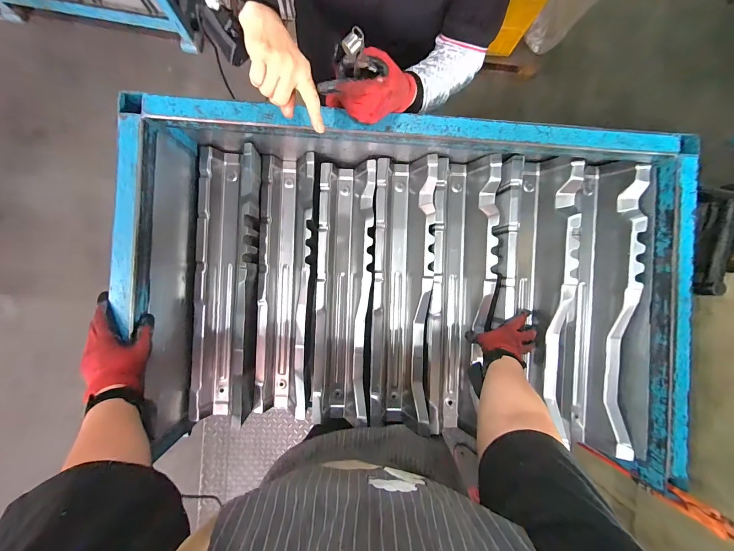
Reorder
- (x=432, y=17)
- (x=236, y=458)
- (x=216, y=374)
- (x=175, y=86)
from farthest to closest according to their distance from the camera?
1. (x=175, y=86)
2. (x=236, y=458)
3. (x=216, y=374)
4. (x=432, y=17)

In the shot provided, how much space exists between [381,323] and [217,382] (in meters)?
0.408

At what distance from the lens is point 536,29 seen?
162.3 cm

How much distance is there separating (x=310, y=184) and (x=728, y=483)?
0.977 meters

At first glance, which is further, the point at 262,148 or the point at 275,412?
the point at 275,412

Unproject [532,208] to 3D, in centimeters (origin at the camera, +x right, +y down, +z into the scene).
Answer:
(36.5, -14.7, 69.0)

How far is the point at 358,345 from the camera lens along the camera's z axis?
73.5 cm

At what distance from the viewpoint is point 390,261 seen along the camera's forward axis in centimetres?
73.9

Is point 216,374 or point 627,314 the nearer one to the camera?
point 627,314

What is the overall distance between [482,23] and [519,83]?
4.322ft

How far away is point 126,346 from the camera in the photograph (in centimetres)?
51.2

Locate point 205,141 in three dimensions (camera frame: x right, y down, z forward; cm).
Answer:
(-35.5, -29.4, 68.9)

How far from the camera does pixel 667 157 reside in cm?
57.3

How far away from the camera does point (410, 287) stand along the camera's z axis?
2.430 feet

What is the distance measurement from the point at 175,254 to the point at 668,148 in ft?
3.146

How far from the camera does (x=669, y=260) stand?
1.879ft

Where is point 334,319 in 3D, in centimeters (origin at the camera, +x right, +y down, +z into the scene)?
(-8.0, 10.7, 76.3)

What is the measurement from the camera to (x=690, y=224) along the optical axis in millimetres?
565

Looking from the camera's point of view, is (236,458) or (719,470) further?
(236,458)

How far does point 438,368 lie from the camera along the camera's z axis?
696 mm

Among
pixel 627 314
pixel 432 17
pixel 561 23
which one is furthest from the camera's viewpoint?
pixel 561 23

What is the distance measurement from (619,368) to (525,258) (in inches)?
11.65

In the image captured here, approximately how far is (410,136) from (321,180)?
0.864 feet
